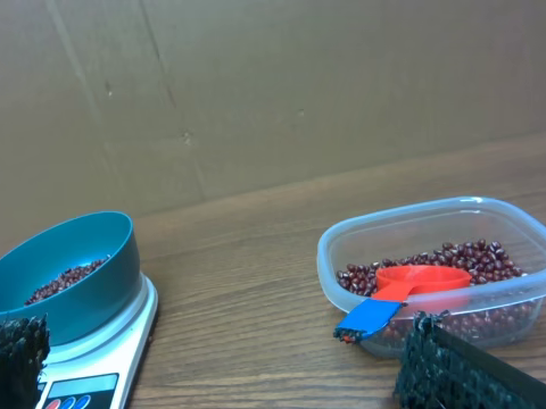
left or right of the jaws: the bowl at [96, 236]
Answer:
Left.
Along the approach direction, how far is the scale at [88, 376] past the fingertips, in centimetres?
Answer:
Roughly 15.9 centimetres.
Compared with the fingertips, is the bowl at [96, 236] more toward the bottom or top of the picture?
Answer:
Top.
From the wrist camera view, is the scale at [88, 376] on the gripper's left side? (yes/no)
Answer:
Yes.
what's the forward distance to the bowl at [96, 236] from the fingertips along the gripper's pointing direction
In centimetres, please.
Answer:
Roughly 31.6 centimetres.
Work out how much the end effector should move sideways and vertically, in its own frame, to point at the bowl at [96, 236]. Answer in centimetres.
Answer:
Left by 16.2 centimetres, down by 15.2 centimetres.
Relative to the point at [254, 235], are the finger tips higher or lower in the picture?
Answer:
Lower.
